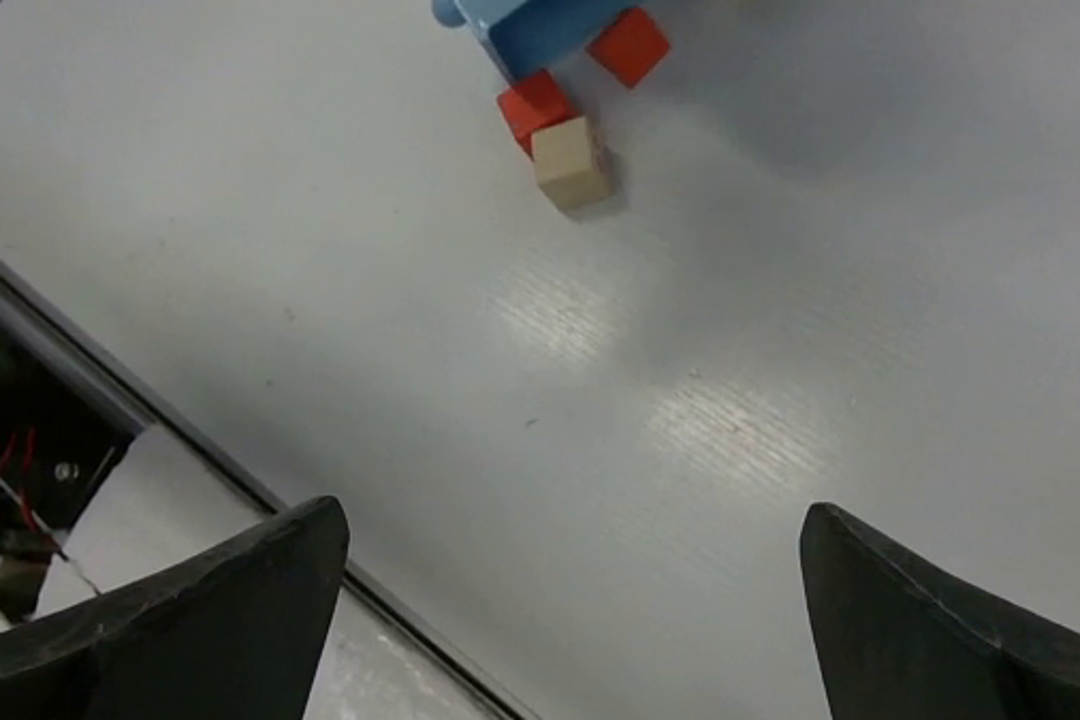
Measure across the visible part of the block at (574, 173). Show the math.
Actual size ≈ 4.0 cm
Opposite edges: (558, 125), (585, 206)
Size in the image = √((585 - 558)² + (206 - 125)²) = 85 px
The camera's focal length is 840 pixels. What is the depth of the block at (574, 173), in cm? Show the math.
Distance from the camera = focal length × actual size / size in the image = 840 × 4.0 / 85 = 39.5 cm
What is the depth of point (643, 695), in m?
0.363
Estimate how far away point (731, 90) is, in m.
0.408
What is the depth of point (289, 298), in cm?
46.8
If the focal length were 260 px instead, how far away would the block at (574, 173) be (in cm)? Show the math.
Distance from the camera = focal length × actual size / size in the image = 260 × 4.0 / 85 = 12.2 cm
